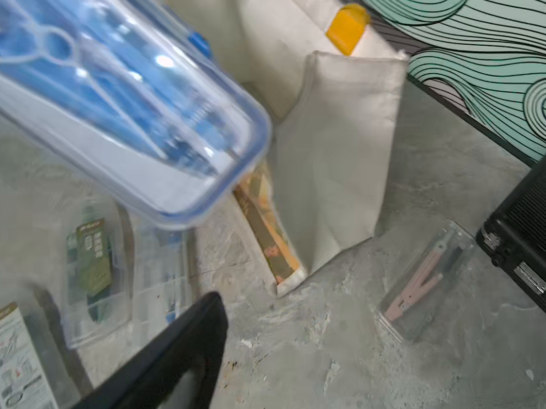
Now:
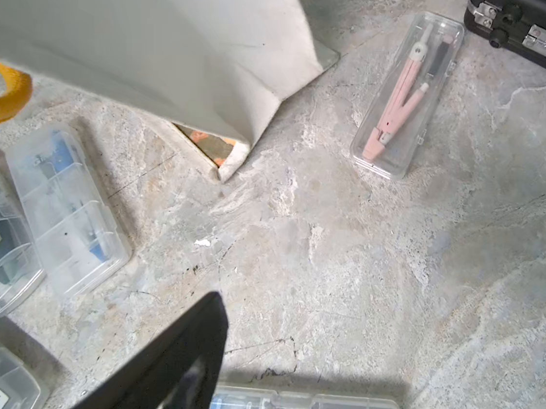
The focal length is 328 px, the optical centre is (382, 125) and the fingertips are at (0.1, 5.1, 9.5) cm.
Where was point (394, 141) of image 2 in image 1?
[410, 311]
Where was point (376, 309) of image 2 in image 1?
out of view
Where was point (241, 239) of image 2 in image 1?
[276, 351]
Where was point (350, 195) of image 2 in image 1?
[367, 345]
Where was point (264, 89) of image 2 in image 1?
[332, 237]
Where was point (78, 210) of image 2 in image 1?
[170, 281]
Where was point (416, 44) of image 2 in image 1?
[439, 241]
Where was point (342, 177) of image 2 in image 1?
[364, 327]
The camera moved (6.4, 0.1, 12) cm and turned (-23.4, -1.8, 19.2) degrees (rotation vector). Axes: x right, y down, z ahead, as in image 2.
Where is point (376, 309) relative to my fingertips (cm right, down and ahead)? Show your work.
Same point in image 1: out of view, so can't triangulate
Depth ≈ 22.2 cm
Right of the camera ≈ -0.4 cm
Down from the camera ≈ 11.6 cm
From the fingertips = (right, down, depth) − fingertips = (-0.4, 11.6, 22.2) − (0.1, 5.1, 9.5) = (-0.5, 6.5, 12.7) cm
Between the fingers? no
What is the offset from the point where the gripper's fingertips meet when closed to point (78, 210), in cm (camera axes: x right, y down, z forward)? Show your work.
Same point in image 1: (170, 281)
Lens distortion: small
With the camera's turn undone = (170, 281) rotated by (23.4, 1.8, -19.2) degrees = (243, 187)
Parallax in x = 243 − 78 = 165 px
Pixels from centre = 243 − 382 = -139 px
Depth = (focal length × move right − pixels from centre × move ahead) / parallax = (328 × 6.4 − (-139) × 12) / 165 = (2099.2 − (-1668)) / 165 = 3767.2 / 165 = 22.8 cm
Right of the camera ≈ -21.3 cm
Down from the camera ≈ 5.5 cm
From the fingertips = (right, down, depth) − fingertips = (-21.3, 5.5, 22.8) − (0.1, 5.1, 9.5) = (-21.4, 0.4, 13.3) cm
Between the fingers? no
